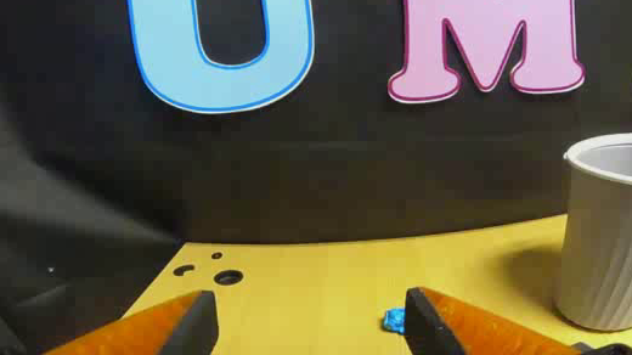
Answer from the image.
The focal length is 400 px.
Q1. Distance of the spot at column 30, row 139 from the lens? In centimetres, please. Just the number.
A1. 62.3

Q2. How far does the spot at column 540, row 271 sit from the yellow desktop at column 333, row 283? In centimetres, please. Just the number.
A2. 36.8

Q3. What depth does the camera see the spot at column 6, row 279 at? In centimetres, please. Just the number.
A3. 58.6

Q4. How far away from the viewer does the spot at column 529, row 27 sit? In centimetres, please. Just the number.
A4. 53.7

